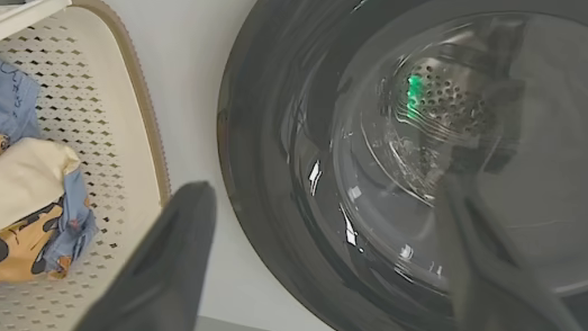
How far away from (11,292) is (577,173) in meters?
0.51

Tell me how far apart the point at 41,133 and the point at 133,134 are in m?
0.09

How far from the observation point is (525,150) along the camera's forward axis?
488mm

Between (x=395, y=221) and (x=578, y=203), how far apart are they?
170mm

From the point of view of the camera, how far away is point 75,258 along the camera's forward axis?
0.52 m

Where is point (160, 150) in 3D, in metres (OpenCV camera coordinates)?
(-0.126, -0.015, 0.537)

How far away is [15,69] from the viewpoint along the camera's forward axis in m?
0.49

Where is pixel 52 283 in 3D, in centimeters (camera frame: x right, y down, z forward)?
(-22.0, 10.6, 53.8)

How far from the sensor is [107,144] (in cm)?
53.6

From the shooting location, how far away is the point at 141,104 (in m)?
0.51

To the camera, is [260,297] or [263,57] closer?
[263,57]

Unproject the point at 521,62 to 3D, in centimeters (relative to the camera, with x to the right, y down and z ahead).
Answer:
(18.5, -8.3, 43.4)

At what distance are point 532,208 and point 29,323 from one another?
0.45 metres

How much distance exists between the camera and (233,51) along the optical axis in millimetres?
423

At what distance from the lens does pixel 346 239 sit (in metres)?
0.53

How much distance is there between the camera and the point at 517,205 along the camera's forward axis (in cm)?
51.7

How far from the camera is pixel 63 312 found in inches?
20.21

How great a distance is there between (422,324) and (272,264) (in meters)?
0.15

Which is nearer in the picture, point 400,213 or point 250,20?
point 250,20

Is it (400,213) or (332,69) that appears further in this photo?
(400,213)

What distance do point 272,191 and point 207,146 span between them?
3.39 inches
